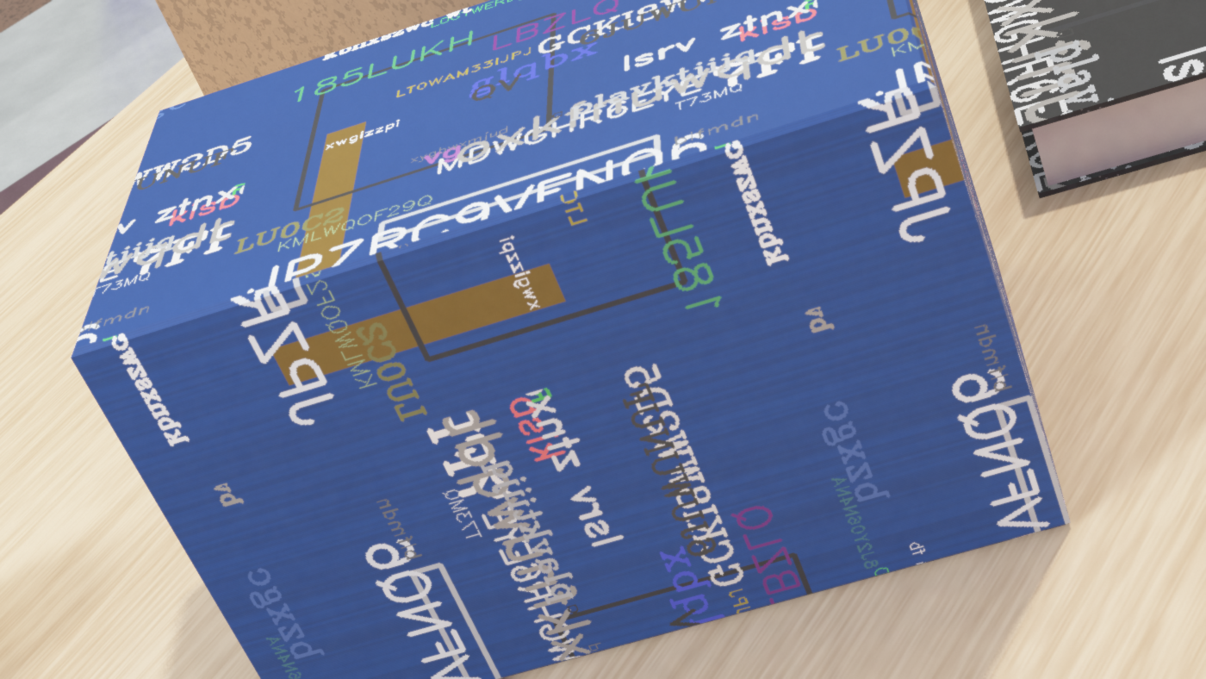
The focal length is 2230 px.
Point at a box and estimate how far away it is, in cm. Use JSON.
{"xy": [565, 333], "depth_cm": 28.9}
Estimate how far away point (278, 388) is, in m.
0.294
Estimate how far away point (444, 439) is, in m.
0.299
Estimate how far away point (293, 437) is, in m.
0.298
